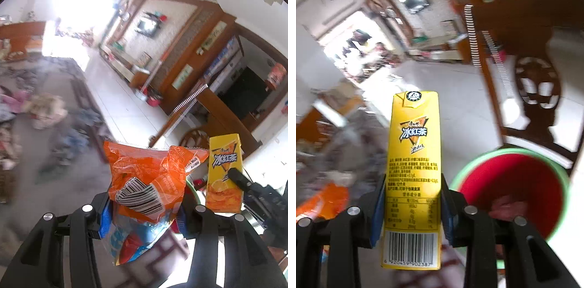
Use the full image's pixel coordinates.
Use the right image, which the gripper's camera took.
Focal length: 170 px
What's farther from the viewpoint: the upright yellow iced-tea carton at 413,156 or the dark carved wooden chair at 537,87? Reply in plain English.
Comparing the upright yellow iced-tea carton at 413,156 with the dark carved wooden chair at 537,87, the object at greater depth is the dark carved wooden chair.
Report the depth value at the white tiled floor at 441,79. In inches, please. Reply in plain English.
From where the picture was taken, the white tiled floor at 441,79 is about 93.2 in away.
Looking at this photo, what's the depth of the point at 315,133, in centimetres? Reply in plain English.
The point at 315,133 sits 74.4 cm from the camera.
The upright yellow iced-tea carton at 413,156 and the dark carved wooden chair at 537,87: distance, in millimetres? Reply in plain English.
The estimated distance from the dark carved wooden chair at 537,87 to the upright yellow iced-tea carton at 413,156 is 450 mm.
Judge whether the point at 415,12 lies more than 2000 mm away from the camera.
yes
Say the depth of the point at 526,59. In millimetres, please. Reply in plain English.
Seen from the camera, the point at 526,59 lies at a depth of 370 mm.
